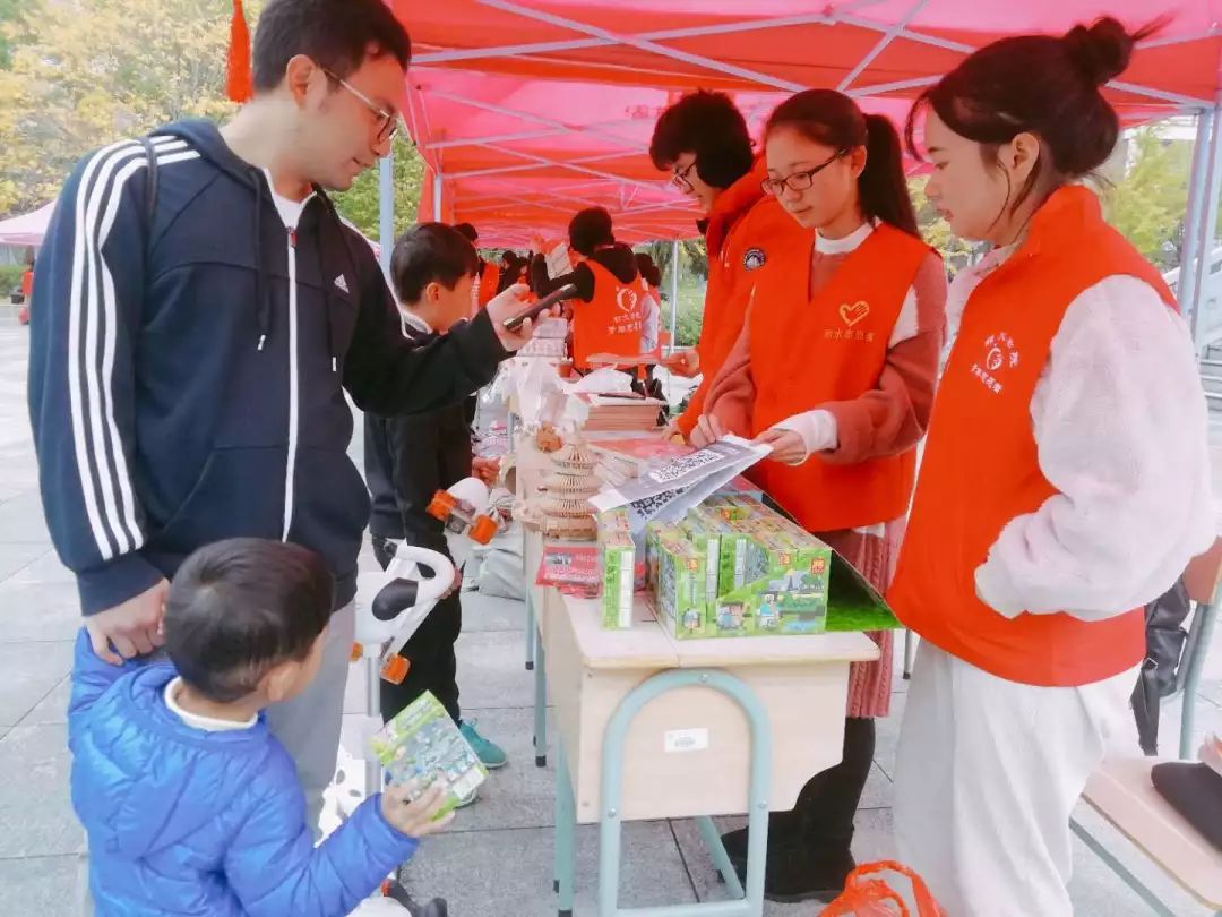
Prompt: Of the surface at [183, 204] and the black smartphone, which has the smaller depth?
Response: The surface at [183, 204]

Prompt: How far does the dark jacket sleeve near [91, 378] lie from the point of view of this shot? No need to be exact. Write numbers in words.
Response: One hundred thirty-two centimetres

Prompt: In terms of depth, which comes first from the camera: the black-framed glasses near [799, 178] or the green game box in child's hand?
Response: The green game box in child's hand

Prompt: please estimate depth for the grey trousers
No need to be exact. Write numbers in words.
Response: One hundred sixty-five centimetres

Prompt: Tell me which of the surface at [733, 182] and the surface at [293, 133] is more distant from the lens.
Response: The surface at [733, 182]

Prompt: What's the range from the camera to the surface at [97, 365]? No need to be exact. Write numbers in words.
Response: One hundred thirty-three centimetres

